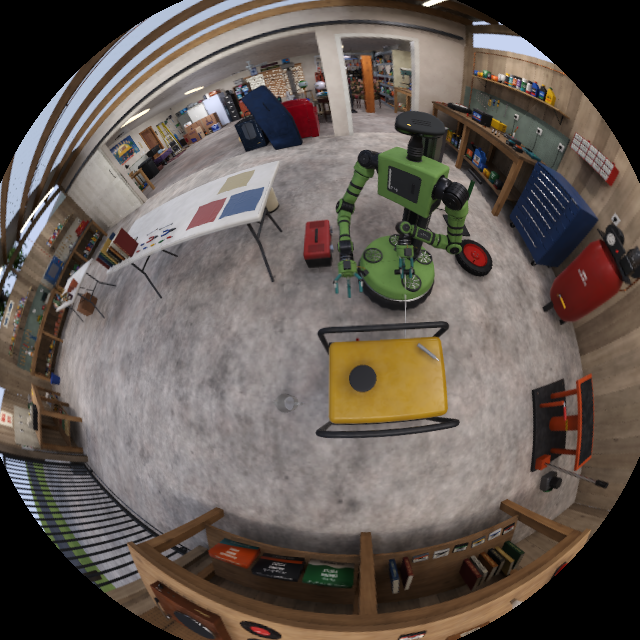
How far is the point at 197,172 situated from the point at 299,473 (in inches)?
224.18

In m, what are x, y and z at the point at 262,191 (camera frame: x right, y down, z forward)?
(-0.350, -0.783, 1.079)

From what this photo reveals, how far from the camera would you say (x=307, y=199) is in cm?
209.6

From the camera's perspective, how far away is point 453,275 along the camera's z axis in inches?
57.68

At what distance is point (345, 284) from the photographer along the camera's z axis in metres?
1.584

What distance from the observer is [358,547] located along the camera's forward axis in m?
0.806

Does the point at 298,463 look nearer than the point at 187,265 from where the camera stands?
Yes

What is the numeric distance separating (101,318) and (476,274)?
200.39 inches

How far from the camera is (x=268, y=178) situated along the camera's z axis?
3.753 ft

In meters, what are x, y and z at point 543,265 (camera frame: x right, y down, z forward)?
(2.507, -0.611, 1.321)

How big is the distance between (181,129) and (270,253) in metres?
12.843

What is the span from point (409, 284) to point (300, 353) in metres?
0.859

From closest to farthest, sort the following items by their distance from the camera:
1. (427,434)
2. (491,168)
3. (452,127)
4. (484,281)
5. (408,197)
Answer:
1. (408,197)
2. (427,434)
3. (484,281)
4. (491,168)
5. (452,127)

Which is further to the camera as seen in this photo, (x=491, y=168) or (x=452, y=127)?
(x=452, y=127)

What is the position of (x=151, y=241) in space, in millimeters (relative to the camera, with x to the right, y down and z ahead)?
(-1305, -608, 1174)

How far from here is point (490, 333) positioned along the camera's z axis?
1233 millimetres

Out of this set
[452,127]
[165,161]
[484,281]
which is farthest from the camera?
[165,161]

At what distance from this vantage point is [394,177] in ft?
2.298

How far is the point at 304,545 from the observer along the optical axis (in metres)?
0.858

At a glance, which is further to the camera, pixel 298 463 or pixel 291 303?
pixel 291 303

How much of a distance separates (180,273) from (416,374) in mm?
2475

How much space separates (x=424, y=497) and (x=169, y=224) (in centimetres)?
265.7

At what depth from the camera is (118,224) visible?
381.7 cm
